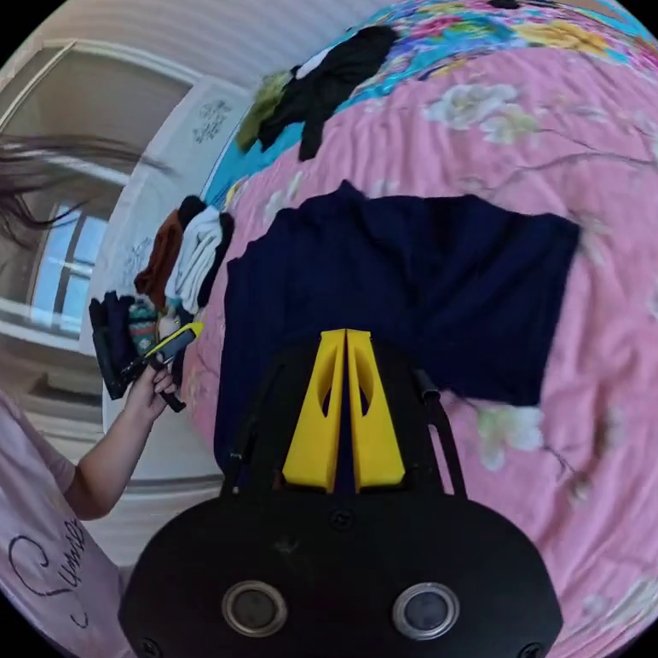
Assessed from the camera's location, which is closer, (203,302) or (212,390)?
(212,390)

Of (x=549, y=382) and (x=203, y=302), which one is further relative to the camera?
(x=203, y=302)

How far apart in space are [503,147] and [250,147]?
3.970 ft

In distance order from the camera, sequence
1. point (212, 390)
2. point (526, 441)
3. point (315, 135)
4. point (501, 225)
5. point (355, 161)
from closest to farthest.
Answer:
1. point (526, 441)
2. point (501, 225)
3. point (355, 161)
4. point (315, 135)
5. point (212, 390)

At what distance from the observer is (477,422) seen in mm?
169

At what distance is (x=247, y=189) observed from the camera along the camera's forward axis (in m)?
0.745

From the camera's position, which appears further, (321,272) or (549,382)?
(321,272)

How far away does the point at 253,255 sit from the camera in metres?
0.492

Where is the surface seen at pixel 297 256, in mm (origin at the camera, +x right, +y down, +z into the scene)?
(-57, -127, 406)

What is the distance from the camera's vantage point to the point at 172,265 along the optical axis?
71.2 centimetres

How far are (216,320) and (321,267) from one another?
44.0 centimetres

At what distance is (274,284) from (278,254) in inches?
2.39

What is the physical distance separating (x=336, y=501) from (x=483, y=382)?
0.182 meters

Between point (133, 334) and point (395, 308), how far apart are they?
40.09 inches

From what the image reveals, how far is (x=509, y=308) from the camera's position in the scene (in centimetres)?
17.4

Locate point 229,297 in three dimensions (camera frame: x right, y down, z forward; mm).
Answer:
(-234, -75, 534)

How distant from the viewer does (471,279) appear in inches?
7.99

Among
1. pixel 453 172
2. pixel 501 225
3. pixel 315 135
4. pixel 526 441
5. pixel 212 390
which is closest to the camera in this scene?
pixel 526 441

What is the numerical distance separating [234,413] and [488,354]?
0.456 metres

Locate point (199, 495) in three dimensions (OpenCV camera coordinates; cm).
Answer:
(-117.8, 146.3, 164.3)

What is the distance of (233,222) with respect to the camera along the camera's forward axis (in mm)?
727

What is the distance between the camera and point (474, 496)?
0.153 meters

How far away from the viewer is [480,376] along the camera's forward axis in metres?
0.179
